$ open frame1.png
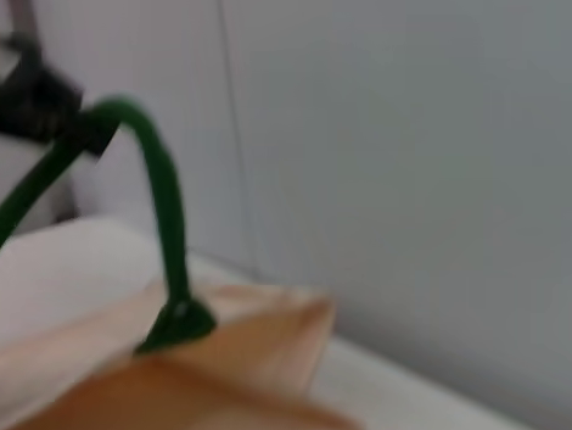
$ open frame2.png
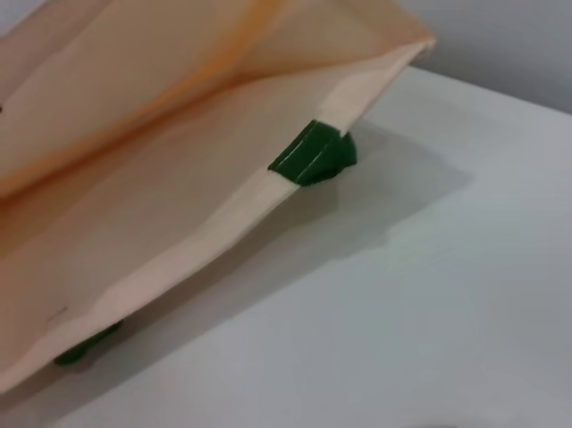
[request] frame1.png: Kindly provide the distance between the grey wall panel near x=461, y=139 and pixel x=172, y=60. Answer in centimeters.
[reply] It comes to 33.2 cm.
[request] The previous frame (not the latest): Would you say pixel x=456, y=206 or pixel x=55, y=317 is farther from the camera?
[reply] Pixel x=55, y=317.
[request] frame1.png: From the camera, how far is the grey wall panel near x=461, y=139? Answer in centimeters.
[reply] It's 45.5 cm away.
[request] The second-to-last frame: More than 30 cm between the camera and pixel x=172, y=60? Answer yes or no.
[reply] yes
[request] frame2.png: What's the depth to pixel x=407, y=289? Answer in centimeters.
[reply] About 24.8 cm from the camera.
